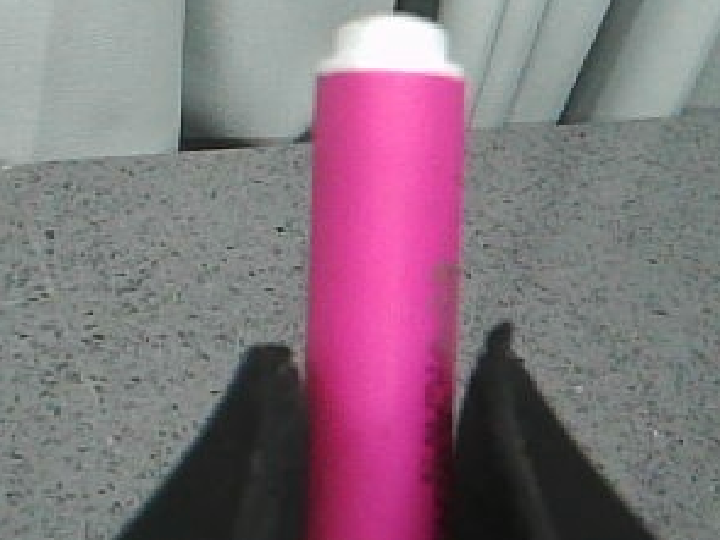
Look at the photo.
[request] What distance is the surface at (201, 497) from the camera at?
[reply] Roughly 88 millimetres.
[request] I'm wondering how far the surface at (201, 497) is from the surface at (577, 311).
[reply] Roughly 339 millimetres.
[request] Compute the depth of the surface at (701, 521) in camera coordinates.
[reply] Roughly 357 millimetres.
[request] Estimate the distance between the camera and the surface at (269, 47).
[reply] Roughly 460 millimetres.
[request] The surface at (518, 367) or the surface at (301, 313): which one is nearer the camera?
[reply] The surface at (518, 367).
